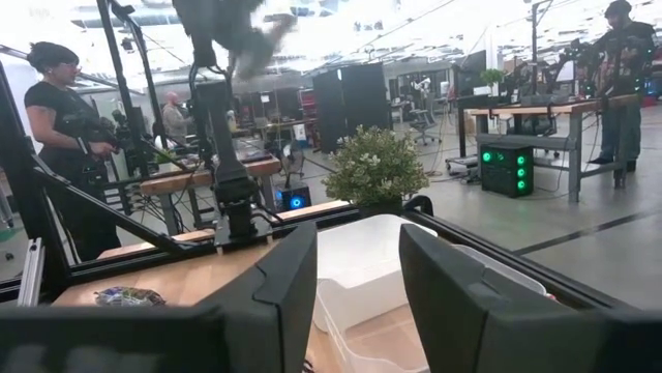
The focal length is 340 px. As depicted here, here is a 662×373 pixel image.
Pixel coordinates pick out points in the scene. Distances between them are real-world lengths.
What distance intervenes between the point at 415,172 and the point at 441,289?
1.762 feet

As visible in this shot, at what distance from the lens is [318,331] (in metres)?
0.42

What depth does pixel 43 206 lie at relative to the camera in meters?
0.62

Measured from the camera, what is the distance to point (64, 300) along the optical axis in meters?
0.60

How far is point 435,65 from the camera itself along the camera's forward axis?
5.03 metres

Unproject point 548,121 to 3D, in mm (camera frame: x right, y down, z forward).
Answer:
(2233, -642, 3395)

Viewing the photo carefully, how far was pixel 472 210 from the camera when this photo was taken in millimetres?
3177

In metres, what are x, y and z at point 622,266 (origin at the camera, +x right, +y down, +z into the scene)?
(1.688, 0.477, 1.915)

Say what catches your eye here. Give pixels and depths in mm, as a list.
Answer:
- table [163, 185]: 1852 mm

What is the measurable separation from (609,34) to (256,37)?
4.18 m

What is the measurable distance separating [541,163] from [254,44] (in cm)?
362.2

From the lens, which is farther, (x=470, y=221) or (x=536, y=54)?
(x=536, y=54)

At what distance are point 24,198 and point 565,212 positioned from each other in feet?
11.01

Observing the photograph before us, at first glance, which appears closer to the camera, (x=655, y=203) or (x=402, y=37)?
(x=655, y=203)

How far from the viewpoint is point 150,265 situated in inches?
27.24

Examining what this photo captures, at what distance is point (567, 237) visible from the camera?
7.764ft

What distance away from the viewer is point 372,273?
42.7cm

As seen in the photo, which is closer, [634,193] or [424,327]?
[424,327]
